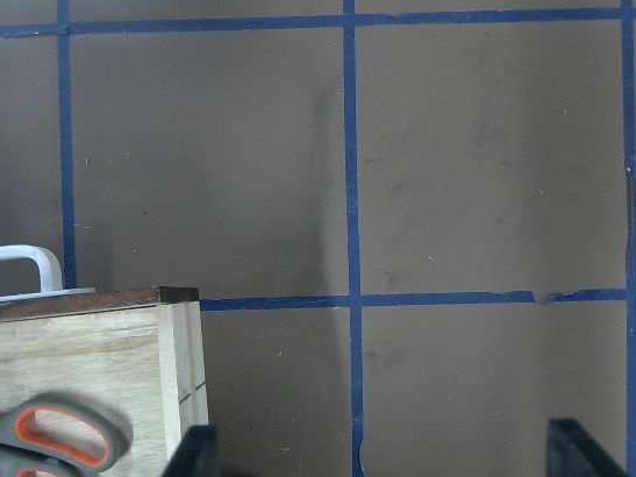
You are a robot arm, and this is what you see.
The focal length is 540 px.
Checking: how far is the surface at (592,214) from my camera right now?
Answer: About 17.8 inches
How far is it from the surface at (311,183) over to the surface at (226,87)?
Answer: About 4.2 inches
Depth check: is the surface at (57,307) in front of the surface at (226,87) from the camera's point of view? Write 1 for yes and 0 for no.
Answer: 1
What is the depth value of the surface at (311,183)?
Answer: About 18.1 inches
From this vantage point, how far off is the surface at (497,8)?
Answer: About 17.6 inches
How far is the surface at (497,8) located from the surface at (57,307)?
Answer: About 15.8 inches
Which is more close to camera, the surface at (155,446) or the surface at (407,306)?
Answer: The surface at (155,446)
